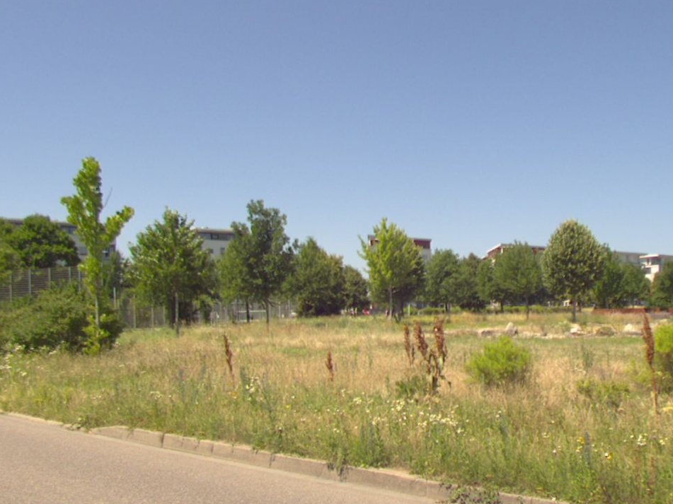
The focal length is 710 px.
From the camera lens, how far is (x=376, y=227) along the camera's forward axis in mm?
44499

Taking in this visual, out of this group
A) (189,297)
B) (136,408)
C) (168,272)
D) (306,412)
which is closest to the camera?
(306,412)

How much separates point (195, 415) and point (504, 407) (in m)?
3.88

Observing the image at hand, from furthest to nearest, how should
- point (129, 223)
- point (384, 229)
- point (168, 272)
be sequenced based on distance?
1. point (384, 229)
2. point (168, 272)
3. point (129, 223)

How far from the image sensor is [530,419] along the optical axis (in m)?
7.32

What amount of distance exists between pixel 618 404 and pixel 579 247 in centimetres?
4687

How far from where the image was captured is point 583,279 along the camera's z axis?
50879 millimetres

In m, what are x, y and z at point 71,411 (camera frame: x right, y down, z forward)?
(-4.05, 2.37, 10.83)

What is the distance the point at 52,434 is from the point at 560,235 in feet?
154

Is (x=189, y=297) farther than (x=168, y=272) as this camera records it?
Yes

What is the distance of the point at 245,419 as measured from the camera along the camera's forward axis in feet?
28.8

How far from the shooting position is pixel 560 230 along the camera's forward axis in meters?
52.7

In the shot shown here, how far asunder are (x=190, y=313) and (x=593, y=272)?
127 feet

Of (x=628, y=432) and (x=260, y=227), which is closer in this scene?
(x=628, y=432)

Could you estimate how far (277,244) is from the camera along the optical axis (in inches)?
1991

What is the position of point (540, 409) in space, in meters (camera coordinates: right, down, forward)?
(2.19, 1.64, 7.35)

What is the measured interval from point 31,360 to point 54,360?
0.81 meters

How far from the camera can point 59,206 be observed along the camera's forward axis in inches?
731

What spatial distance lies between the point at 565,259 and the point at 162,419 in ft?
153

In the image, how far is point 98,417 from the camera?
1012 centimetres

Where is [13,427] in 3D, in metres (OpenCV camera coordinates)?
(-4.99, 2.64, 10.96)

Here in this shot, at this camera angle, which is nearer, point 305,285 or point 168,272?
point 168,272

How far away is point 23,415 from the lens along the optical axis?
38.9ft
